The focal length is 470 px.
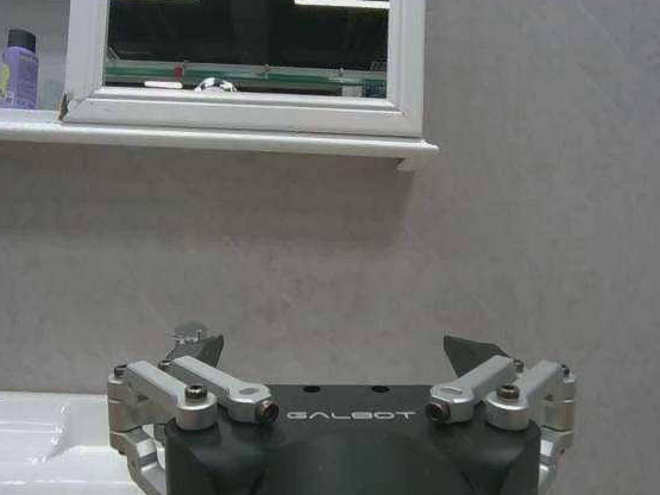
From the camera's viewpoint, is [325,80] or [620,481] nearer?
[325,80]

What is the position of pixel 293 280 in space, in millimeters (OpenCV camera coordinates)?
(-57, 50, 715)

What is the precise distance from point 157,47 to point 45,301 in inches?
16.35

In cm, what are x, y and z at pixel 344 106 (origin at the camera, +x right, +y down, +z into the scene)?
(1.9, -18.7, 61.3)

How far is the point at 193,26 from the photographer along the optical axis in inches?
25.13

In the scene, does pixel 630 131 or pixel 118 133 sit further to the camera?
pixel 630 131

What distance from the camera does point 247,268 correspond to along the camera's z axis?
712 millimetres

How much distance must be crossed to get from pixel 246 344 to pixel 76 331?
10.22 inches

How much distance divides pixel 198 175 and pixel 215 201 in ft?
0.162

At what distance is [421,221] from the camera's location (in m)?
0.729

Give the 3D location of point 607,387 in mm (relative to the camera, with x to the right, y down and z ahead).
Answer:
(431, 217, 741)

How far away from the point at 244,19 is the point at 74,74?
241mm

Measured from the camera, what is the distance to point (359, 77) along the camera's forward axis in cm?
64.8

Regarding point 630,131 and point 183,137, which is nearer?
point 183,137

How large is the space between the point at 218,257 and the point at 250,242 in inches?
2.14

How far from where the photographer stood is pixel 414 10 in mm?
623

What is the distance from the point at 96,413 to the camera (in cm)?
66.5

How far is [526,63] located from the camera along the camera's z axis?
2.443 ft

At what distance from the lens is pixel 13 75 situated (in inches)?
24.43

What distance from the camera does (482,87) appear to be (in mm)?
739

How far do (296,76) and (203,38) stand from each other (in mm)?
141
